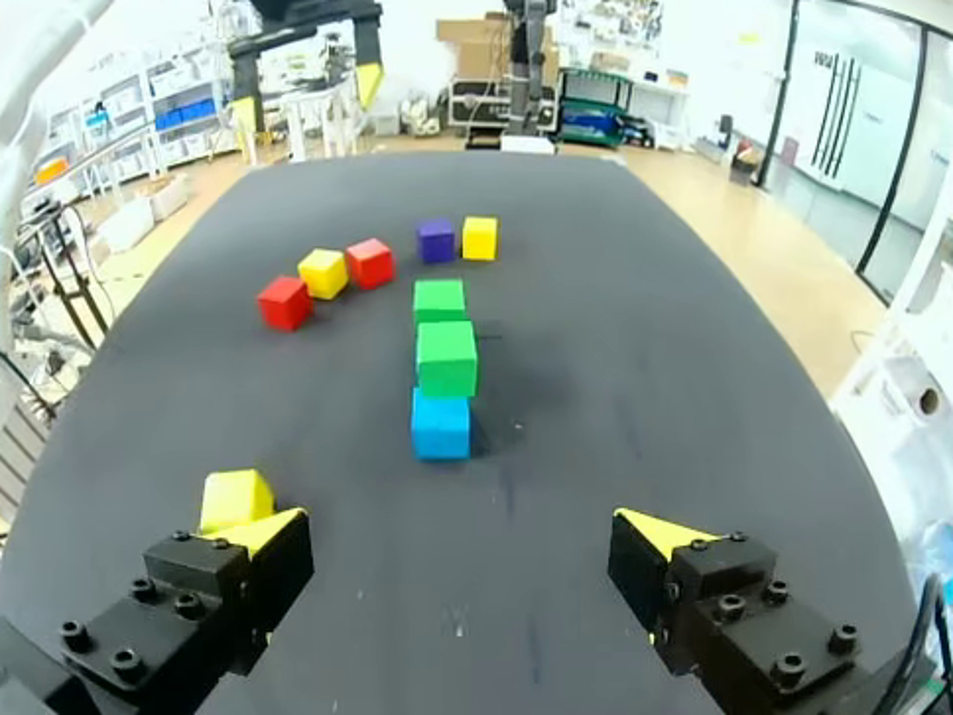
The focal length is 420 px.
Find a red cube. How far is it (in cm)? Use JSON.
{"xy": [286, 304], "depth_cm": 29.3}
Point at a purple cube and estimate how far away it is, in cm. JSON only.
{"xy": [438, 245], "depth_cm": 37.1}
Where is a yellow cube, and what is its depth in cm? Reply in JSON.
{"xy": [325, 270], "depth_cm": 32.1}
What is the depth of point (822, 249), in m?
2.38
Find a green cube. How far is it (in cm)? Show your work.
Position in the image: (444, 343)
Endpoints: (446, 322), (446, 396)
Span in the image = 396 − 322 = 74 px
True span ≈ 4.0 cm
Depth = focal length × true span / span in the image = 420 × 4.0 / 74 = 22.7 cm
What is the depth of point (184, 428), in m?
0.24
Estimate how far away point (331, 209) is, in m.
0.47
